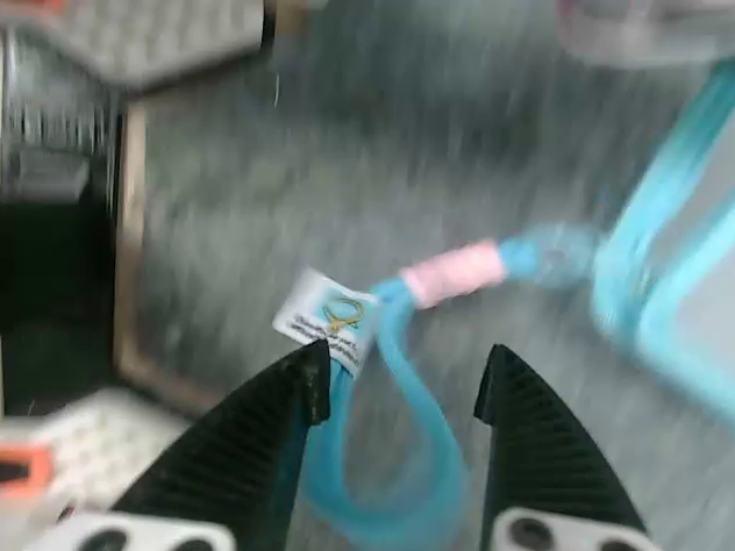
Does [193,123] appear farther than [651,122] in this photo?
No

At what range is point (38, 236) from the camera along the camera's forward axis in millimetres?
188

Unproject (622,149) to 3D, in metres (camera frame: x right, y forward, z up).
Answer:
(0.112, 0.229, 0.055)

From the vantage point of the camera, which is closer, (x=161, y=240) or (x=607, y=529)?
(x=607, y=529)

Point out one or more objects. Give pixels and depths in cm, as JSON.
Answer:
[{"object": "small white tag", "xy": [325, 321], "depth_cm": 21.8}]

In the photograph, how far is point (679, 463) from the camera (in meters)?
0.265

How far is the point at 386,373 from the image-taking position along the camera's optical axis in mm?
227

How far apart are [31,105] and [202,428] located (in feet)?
0.479

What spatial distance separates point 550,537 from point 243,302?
0.159 m

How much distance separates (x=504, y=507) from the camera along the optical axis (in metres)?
0.081

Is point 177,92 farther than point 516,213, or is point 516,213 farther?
point 516,213

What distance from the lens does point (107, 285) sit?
7.81 inches

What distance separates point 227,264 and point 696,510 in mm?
271

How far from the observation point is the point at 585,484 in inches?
3.35

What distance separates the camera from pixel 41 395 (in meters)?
0.202

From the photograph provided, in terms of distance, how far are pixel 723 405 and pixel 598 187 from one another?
0.137 meters

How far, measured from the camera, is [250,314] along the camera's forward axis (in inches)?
8.33

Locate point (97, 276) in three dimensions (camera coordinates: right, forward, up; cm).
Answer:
(-10.0, 19.7, 0.0)
